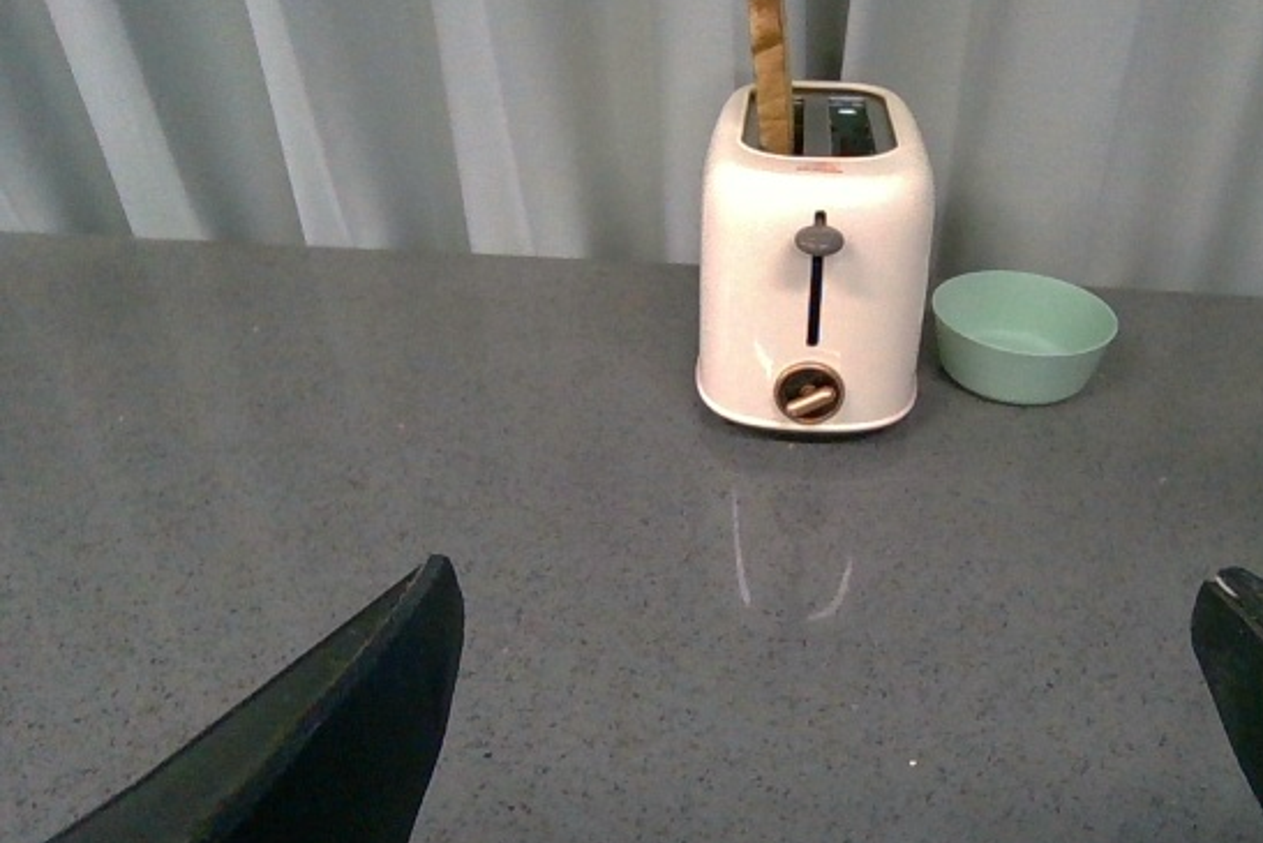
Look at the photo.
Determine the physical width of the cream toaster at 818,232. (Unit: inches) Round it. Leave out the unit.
5
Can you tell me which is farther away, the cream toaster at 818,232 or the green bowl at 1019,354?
green bowl
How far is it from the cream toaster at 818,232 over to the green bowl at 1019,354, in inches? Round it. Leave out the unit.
7
